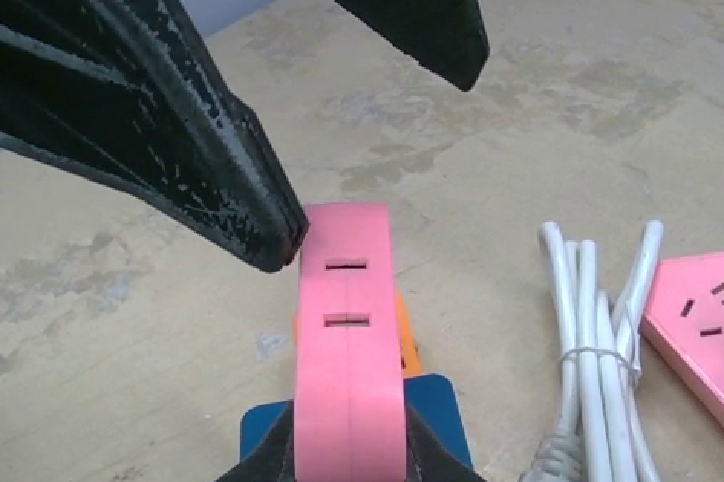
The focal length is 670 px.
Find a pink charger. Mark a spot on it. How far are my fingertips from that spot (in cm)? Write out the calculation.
Where the fingertips would meet: pixel (352, 426), depth ≈ 14.8 cm
Pink charger: pixel (351, 436), depth ≈ 9.5 cm
Ahead = object depth − fingertip depth = 9.5 − 14.8 = -5.3 cm
Right of the fingertips ≈ 0.0 cm
Down from the fingertips ≈ -0.8 cm
Distance = √(ahead² + right² + down²) = √((-5.3)² + 0.0² + (-0.8)²) = 5.4 cm
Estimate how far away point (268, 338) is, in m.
0.326
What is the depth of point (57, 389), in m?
0.329
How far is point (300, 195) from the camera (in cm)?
40.3
